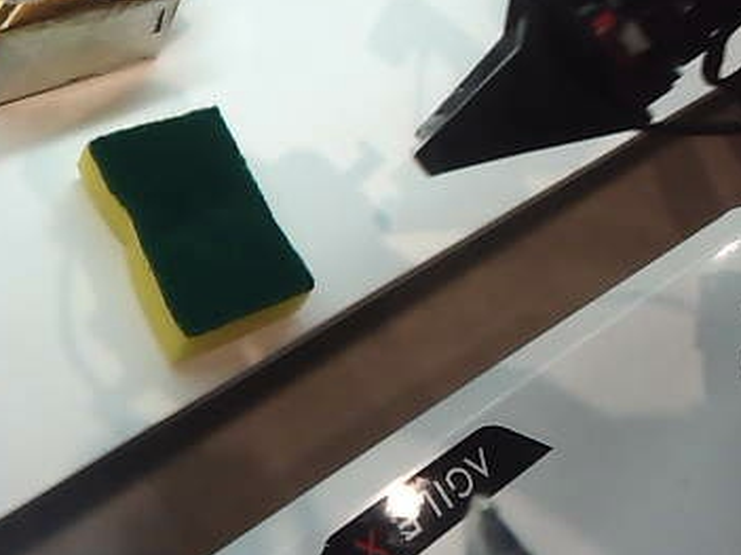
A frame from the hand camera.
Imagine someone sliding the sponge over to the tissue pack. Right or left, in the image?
Left.
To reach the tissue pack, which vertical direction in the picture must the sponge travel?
Up.
